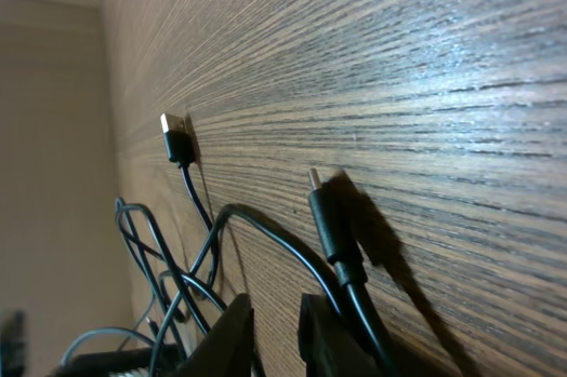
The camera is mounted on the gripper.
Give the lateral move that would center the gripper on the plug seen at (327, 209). I'd say 0.010 m right.
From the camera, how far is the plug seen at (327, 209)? 0.079 m from the camera.
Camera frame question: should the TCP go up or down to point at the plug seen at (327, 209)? I'd say up.
